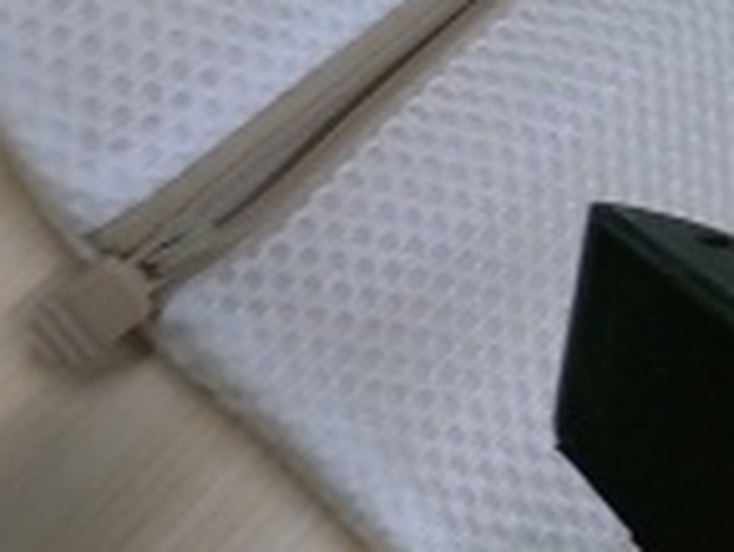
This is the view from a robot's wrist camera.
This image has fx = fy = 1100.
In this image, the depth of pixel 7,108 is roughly 15.3 centimetres.
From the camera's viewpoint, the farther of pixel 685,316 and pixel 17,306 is pixel 17,306.
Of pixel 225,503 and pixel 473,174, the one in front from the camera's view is pixel 225,503.
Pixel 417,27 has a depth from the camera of 18.4 centimetres.
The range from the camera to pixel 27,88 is 15.5 centimetres.
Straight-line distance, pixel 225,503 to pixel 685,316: 7.8 centimetres.
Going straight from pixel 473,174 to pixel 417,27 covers 2.6 centimetres.
